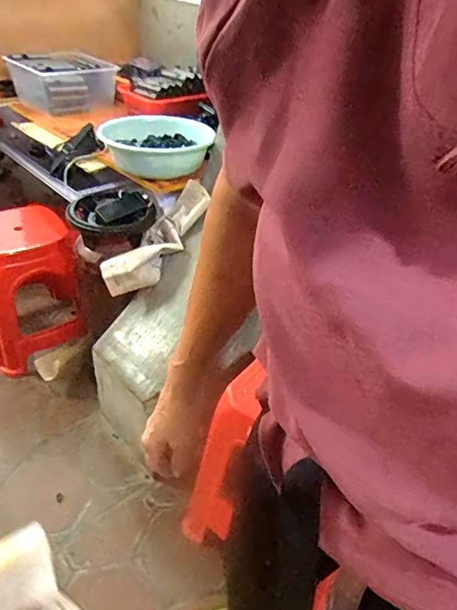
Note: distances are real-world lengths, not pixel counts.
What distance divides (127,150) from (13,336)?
0.663 meters

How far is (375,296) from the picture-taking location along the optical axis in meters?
0.207

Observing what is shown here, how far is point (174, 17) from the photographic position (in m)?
1.732

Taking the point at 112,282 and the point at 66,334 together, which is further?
the point at 66,334

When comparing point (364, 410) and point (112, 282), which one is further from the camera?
point (112, 282)

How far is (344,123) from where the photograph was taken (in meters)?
0.203

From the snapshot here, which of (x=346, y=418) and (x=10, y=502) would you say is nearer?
(x=346, y=418)

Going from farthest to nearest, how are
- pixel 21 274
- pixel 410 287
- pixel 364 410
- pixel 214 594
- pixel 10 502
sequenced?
pixel 21 274
pixel 10 502
pixel 214 594
pixel 364 410
pixel 410 287

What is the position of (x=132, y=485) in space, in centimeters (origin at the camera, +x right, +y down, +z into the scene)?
(-25.5, 47.7, 126.2)

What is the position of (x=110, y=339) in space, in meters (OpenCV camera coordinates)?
(-0.308, 0.089, 1.248)

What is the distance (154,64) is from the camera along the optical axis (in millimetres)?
1808

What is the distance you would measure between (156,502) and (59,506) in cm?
24.8

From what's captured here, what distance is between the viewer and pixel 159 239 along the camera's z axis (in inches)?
49.74

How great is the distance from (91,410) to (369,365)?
52.46 inches

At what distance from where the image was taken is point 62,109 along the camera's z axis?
153.1 centimetres

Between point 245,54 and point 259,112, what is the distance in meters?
0.026

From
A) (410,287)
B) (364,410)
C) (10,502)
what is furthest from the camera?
(10,502)

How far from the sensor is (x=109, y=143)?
116.4 centimetres

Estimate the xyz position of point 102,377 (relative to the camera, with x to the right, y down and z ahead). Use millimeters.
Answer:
(-335, 193, 1272)

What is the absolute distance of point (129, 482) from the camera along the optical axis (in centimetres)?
126.9

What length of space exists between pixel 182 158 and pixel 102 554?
0.977 meters

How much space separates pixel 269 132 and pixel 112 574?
1150 mm

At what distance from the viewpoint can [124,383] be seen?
1212 millimetres
